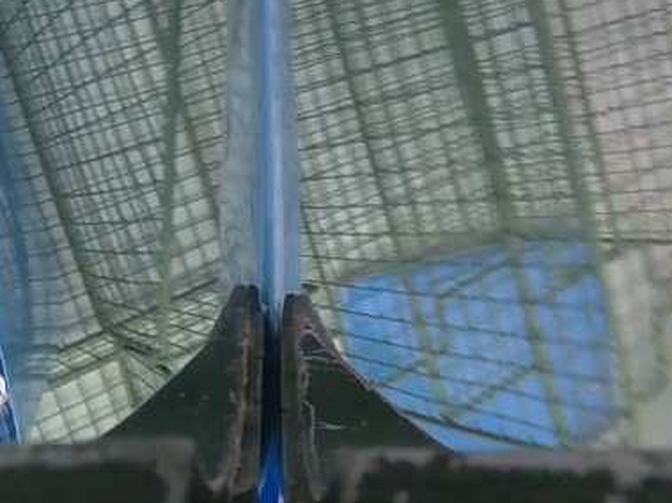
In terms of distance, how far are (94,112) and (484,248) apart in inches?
11.21

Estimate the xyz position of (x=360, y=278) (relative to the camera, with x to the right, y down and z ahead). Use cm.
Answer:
(1.5, 1.7, 48.1)

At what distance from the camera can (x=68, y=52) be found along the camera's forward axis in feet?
1.243

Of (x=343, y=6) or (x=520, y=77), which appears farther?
(x=520, y=77)

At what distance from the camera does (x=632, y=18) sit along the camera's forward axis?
0.474 metres

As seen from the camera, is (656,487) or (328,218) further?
(328,218)

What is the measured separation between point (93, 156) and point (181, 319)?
100mm

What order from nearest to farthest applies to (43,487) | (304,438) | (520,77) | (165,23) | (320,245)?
(43,487) < (304,438) < (165,23) < (320,245) < (520,77)

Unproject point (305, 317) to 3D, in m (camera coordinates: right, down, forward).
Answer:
(-0.005, 0.011, 0.126)

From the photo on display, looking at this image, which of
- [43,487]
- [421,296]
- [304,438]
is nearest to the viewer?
[43,487]

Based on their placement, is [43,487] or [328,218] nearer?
[43,487]

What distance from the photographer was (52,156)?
37.4 centimetres

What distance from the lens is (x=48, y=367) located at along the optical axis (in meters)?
0.374

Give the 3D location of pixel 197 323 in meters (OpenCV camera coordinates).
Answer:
(-0.077, 0.040, 0.420)

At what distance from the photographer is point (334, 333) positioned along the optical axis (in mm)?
469

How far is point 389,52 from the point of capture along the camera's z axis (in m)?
0.498

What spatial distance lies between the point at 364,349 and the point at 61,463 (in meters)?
0.452

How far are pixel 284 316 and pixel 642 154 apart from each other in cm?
44.0

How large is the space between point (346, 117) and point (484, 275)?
6.00 inches

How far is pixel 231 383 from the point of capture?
9.7cm

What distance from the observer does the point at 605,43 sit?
49.2 centimetres

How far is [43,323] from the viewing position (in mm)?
373

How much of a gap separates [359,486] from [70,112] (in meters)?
0.380
